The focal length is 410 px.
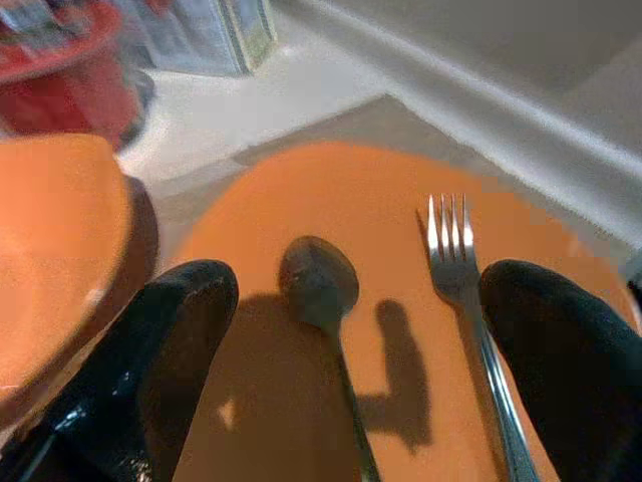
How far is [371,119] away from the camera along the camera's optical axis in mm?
318

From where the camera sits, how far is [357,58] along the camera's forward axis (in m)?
0.372

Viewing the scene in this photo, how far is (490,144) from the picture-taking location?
0.285 metres

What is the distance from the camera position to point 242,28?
1.191 feet

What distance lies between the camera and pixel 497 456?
0.488 feet

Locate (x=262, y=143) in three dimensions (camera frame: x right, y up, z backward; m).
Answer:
(-0.047, 0.074, -0.310)

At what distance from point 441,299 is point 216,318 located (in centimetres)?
12.6

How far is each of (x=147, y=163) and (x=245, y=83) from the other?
120mm

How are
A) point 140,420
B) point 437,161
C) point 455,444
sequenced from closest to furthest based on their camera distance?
point 140,420, point 455,444, point 437,161

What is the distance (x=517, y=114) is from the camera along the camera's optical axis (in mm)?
269

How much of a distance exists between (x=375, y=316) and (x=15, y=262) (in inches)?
7.93

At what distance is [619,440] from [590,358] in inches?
0.47

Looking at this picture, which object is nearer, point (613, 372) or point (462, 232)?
point (613, 372)

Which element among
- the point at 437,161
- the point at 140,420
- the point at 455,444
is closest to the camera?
the point at 140,420

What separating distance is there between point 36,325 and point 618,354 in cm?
23.6

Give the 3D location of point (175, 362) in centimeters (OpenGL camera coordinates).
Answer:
(-2.6, -2.1, -6.9)

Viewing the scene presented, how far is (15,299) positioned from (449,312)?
0.222m

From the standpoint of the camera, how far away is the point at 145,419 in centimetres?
6.1

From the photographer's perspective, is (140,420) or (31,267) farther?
(31,267)

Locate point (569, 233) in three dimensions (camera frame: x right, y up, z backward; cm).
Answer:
(12.7, 0.4, -21.0)

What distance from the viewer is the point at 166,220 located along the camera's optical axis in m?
0.262

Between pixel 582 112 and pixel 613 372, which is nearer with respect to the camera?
pixel 613 372

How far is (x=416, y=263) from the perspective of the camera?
0.203 m
